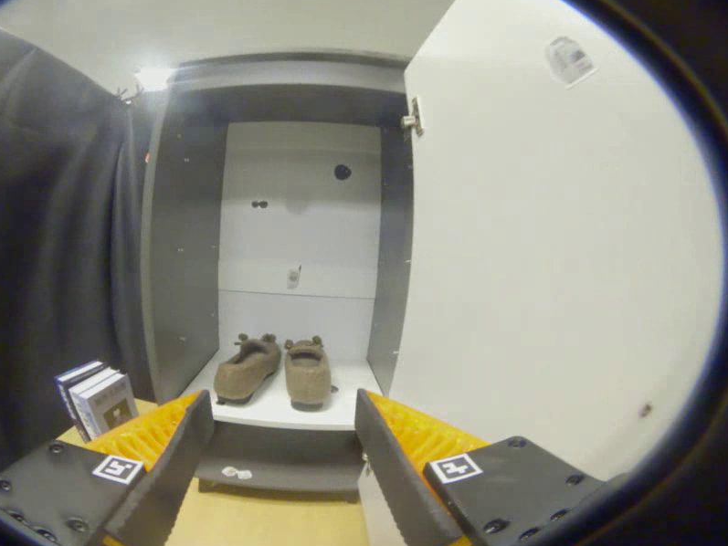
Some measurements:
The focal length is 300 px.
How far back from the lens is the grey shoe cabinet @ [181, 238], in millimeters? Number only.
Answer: 395
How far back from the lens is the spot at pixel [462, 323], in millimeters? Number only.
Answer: 263
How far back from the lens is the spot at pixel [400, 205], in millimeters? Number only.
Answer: 492
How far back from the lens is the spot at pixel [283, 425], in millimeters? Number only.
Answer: 378
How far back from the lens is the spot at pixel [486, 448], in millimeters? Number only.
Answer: 77
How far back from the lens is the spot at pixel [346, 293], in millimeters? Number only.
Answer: 644
